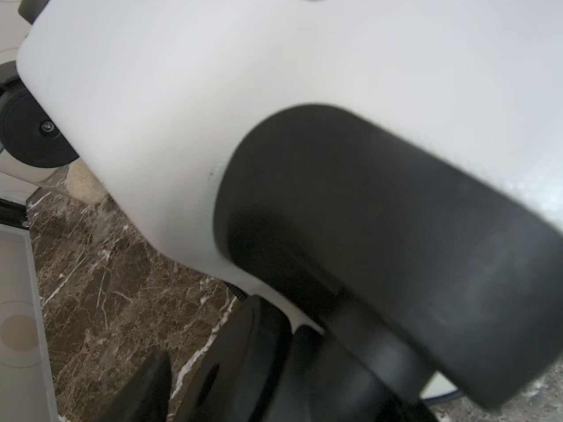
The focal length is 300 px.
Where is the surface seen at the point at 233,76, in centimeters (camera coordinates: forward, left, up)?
(8.5, 1.4, 3.7)

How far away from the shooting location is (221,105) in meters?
0.086

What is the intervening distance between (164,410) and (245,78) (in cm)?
9.4

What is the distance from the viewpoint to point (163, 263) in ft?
1.168

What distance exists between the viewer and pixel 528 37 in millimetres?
50

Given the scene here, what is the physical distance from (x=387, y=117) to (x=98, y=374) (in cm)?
42.1

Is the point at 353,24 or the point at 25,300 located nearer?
the point at 353,24

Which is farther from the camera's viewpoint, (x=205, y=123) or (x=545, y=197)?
(x=205, y=123)

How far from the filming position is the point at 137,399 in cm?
7.3

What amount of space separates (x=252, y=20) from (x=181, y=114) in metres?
0.034

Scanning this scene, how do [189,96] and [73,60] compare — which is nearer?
[189,96]

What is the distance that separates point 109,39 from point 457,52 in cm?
12.1

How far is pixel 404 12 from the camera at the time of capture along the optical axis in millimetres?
59

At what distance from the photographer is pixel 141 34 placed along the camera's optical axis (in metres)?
0.103

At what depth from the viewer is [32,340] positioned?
44.0 cm

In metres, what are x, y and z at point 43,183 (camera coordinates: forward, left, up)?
(0.384, 0.322, 0.036)

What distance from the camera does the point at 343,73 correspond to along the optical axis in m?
0.063
